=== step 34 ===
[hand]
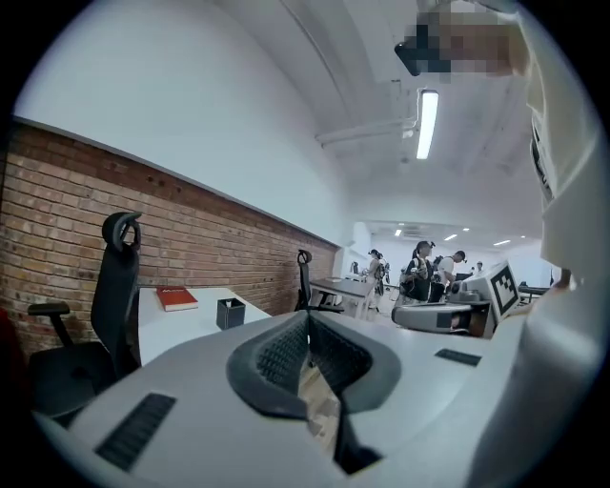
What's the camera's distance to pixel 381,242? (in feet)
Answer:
19.5
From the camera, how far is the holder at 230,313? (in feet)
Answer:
1.6
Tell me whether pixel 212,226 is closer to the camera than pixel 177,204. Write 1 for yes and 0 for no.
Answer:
0
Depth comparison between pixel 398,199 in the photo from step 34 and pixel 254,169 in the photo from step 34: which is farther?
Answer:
pixel 398,199 in the photo from step 34
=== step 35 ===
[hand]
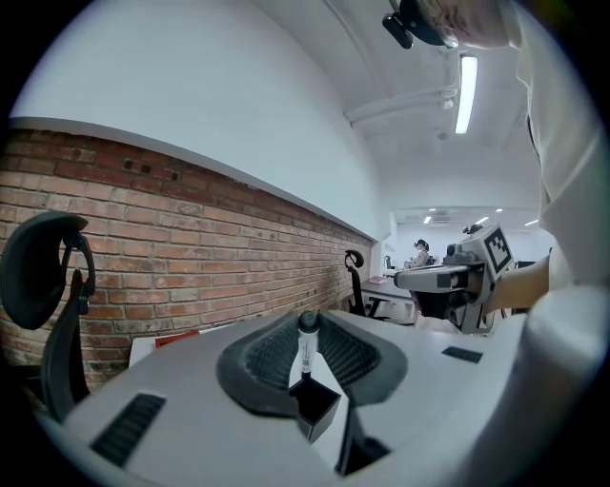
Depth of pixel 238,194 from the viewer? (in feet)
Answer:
2.1
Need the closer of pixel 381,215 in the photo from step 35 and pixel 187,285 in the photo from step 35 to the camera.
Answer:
pixel 187,285 in the photo from step 35
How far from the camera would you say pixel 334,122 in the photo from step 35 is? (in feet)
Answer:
3.8
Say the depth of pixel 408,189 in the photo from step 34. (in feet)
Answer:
8.5
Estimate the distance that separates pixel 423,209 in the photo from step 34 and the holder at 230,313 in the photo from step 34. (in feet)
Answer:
11.4
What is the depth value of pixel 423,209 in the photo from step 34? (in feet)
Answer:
7.9
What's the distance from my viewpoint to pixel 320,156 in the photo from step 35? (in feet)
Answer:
3.1
